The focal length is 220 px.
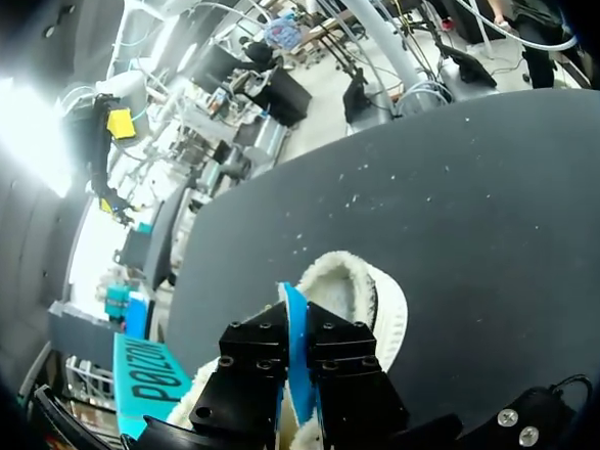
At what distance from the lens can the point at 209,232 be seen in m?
0.473

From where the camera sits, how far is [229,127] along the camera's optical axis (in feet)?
6.335

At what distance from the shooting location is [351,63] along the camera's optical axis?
1.046 metres

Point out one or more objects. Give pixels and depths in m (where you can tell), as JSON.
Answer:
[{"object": "shoe", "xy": [373, 294]}, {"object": "thin blue insole", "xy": [296, 370], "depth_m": 0.080}]

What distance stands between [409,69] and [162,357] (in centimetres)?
127.0

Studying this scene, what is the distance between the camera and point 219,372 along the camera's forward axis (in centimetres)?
5.9

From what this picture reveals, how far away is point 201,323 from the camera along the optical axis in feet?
1.108

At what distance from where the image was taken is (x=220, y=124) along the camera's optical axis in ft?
6.123

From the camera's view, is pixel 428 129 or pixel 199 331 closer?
pixel 428 129

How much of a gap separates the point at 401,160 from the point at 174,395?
1.450 ft

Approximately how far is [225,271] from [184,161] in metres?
4.061

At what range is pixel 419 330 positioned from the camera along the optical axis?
121 mm

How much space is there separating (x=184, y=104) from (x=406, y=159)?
2.014 metres

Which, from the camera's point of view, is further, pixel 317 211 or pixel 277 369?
pixel 317 211

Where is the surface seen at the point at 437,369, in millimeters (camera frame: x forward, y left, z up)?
(98, -93, -96)

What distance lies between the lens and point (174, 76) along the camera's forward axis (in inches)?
151.16

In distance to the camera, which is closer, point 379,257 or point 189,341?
point 379,257

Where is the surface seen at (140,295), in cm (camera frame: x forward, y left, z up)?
(113.1, 109.4, -47.9)
